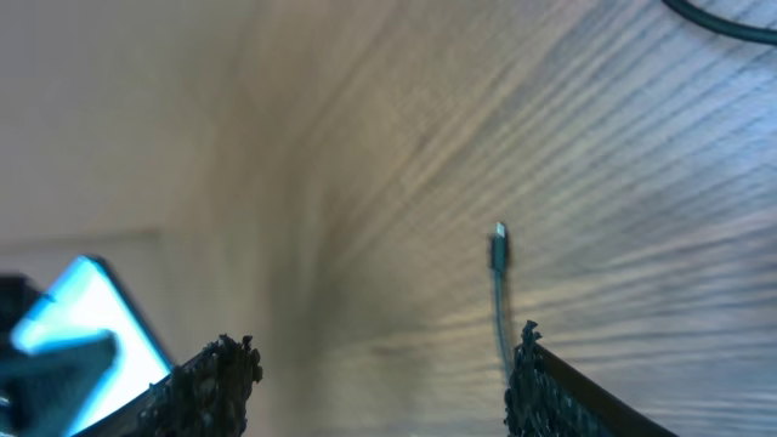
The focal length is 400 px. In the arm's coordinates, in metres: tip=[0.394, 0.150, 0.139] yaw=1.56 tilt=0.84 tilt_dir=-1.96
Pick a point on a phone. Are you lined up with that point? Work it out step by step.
Phone: pixel (85, 307)
Where the gripper would land if lowered vertically: (601, 254)
Error right in the image ≈ -0.213 m
Error up in the image ≈ -0.039 m
Image right, in the arm's axes = (cos(yaw), sin(yaw)) = (cos(1.56), sin(1.56)) = (0.011, 1.000)
Image up, in the arm's axes = (-sin(yaw), cos(yaw)) = (-1.000, 0.011)
Move = error right × image right + error up × image up = -0.213 × (0.011, 1.000) + (-0.039) × (-1.000, 0.011) = (0.037, -0.213) m
Target = tip + move = (0.394, 0.150) + (0.037, -0.213) = (0.431, -0.063) m
Length of the move = √(0.037² + (-0.213)²) = 0.216 m
Lined up (within 0.02 m)? 0.216 ≥ 0.02, so no
